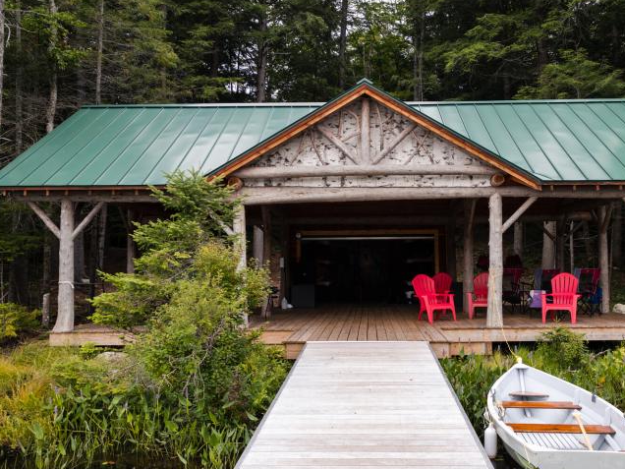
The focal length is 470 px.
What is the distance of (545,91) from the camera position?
1402 cm

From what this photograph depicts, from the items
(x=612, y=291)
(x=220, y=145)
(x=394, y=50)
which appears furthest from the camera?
(x=394, y=50)

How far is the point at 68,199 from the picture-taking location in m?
9.08

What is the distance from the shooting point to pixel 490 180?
788 centimetres

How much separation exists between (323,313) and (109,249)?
1085 cm

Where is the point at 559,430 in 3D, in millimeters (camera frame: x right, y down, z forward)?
(2500, 1979, 4561)

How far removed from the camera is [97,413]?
621cm

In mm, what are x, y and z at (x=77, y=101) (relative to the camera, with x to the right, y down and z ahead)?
(-6568, -3768, 14248)

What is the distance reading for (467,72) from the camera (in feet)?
55.5

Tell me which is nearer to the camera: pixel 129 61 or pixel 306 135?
pixel 306 135

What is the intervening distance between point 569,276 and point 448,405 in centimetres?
454

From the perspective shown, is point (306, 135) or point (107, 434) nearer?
point (107, 434)

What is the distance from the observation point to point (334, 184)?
324 inches

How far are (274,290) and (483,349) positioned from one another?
194 inches

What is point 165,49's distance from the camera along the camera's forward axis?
1346cm

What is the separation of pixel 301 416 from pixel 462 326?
13.9ft

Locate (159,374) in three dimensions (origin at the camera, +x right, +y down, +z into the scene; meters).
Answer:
(-1.77, 1.64, 5.90)

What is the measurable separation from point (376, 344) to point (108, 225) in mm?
13606

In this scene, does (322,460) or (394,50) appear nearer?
(322,460)

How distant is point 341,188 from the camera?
8171 millimetres

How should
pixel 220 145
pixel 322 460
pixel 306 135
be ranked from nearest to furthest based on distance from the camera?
pixel 322 460
pixel 306 135
pixel 220 145

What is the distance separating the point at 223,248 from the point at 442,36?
1620 centimetres

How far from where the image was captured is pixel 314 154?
821 cm
